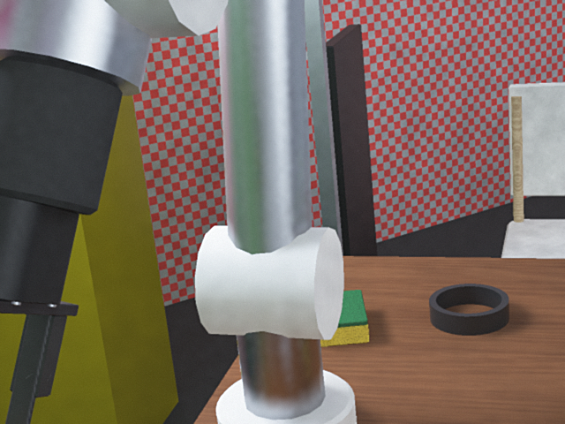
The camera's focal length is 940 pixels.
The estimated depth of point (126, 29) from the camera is 0.438 m.
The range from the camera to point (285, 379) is 0.855 m.
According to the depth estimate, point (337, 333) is 1.067 m from the camera.
